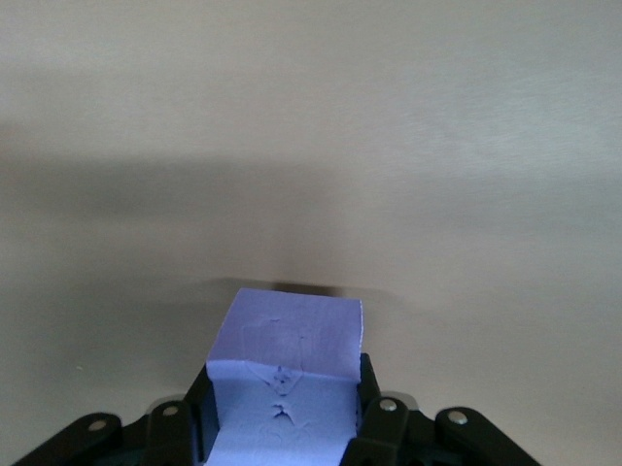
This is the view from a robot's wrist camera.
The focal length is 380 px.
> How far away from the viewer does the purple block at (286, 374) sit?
5.1 inches
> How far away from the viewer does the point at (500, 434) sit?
3.9 inches
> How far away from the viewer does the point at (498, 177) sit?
7.5 inches
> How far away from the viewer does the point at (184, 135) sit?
7.7 inches
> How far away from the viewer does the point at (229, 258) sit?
8.1 inches
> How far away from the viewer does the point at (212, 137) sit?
7.6 inches
